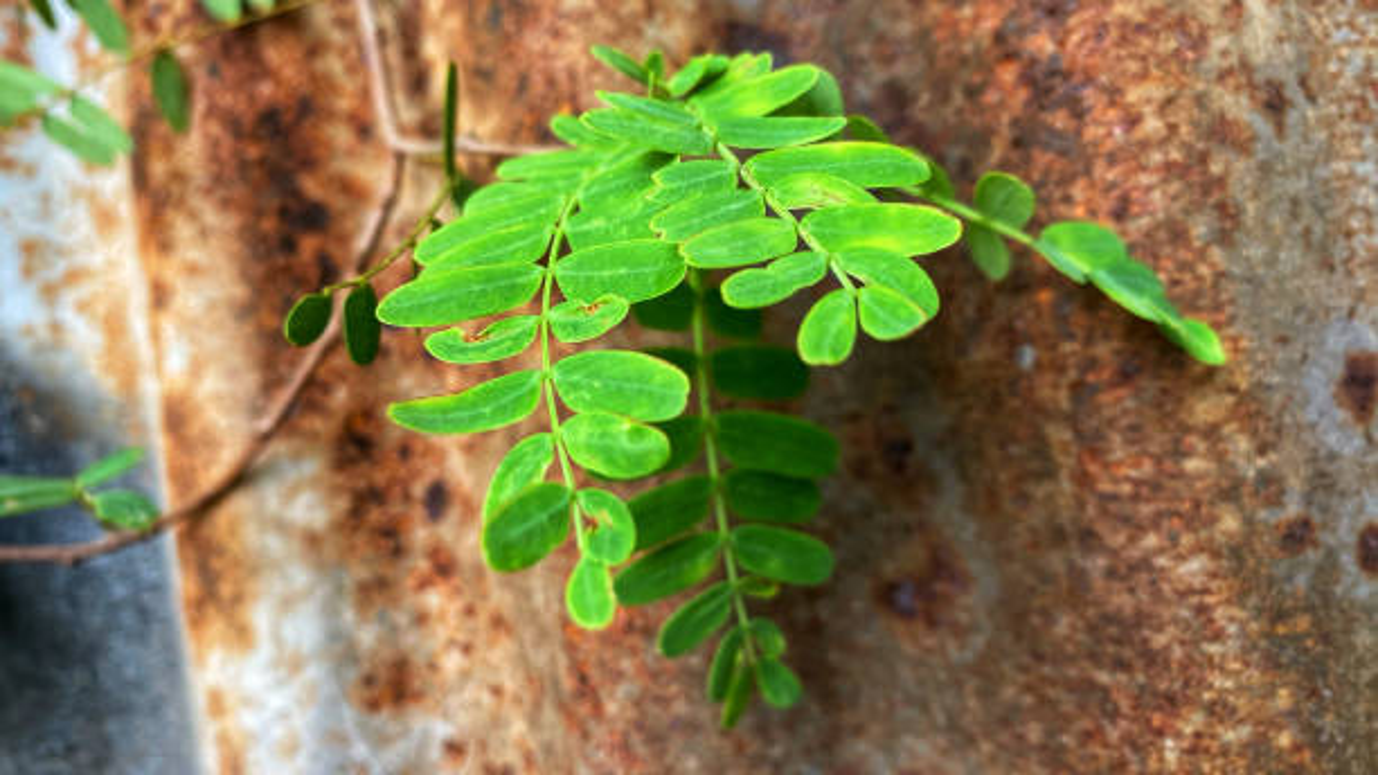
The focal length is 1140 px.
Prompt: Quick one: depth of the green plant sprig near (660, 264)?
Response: 10.8 cm

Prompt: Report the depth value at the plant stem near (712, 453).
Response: 14.4 cm

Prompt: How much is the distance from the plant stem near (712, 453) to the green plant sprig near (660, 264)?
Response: 4.2 cm

